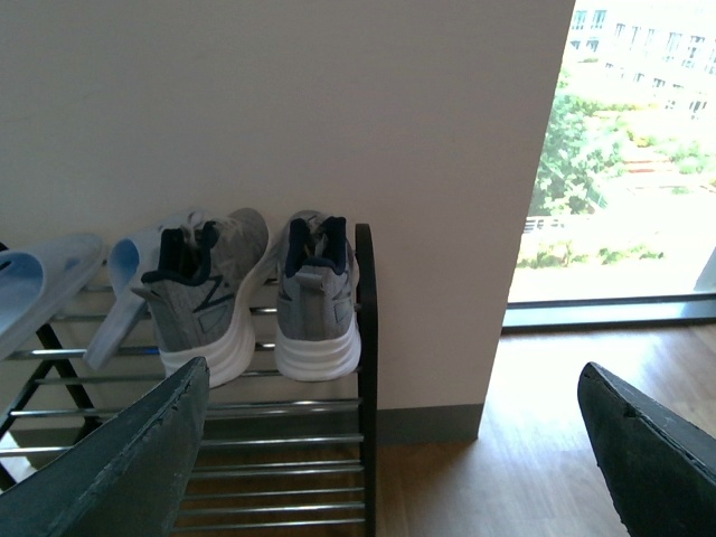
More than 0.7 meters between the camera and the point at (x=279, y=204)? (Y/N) N
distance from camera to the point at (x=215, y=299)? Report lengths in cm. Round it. ~41 centimeters
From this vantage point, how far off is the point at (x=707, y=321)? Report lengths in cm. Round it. ~129 centimeters
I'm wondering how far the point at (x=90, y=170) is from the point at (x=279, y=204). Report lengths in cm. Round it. ~23 centimeters
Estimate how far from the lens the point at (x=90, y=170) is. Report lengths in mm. ~541 millimeters
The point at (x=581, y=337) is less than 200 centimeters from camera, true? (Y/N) Y
